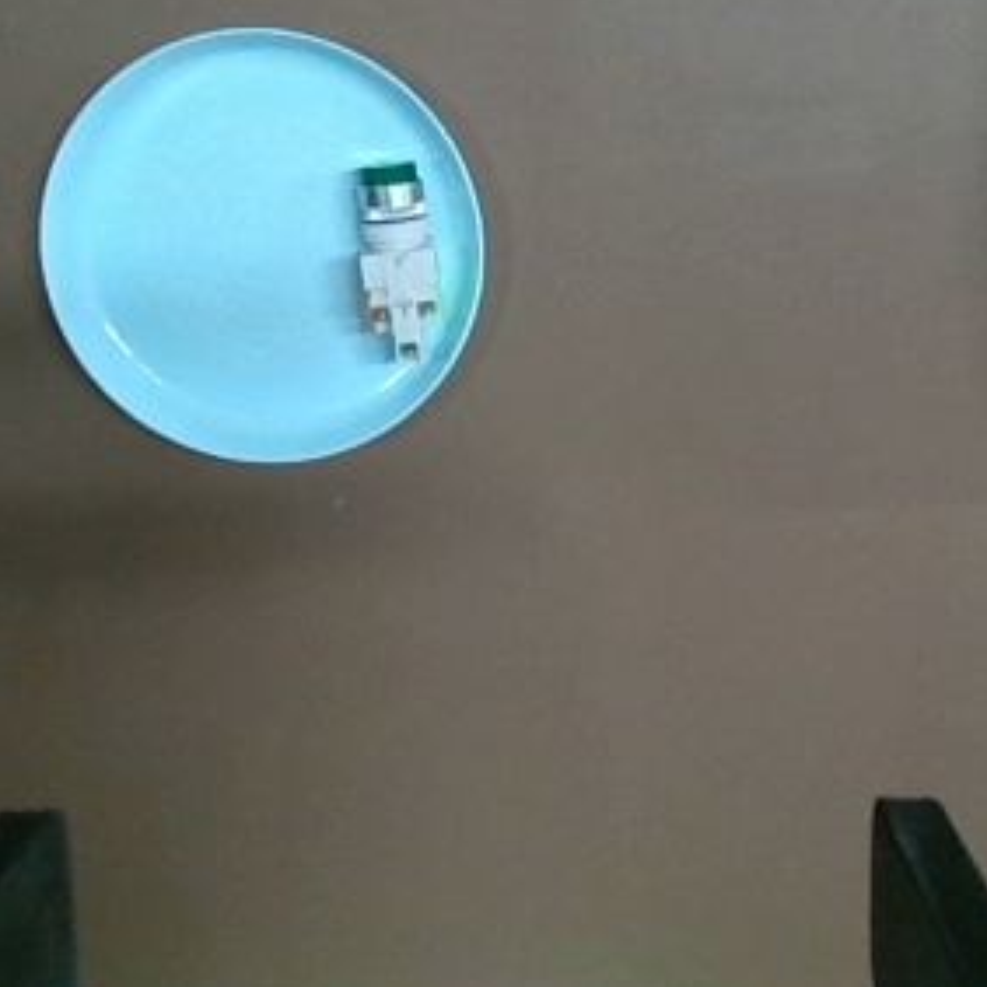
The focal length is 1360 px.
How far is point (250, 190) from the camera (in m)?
0.58
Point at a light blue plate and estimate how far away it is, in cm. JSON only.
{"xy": [197, 211], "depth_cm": 57.7}
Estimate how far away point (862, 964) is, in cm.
67.5
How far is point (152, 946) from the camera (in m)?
0.66
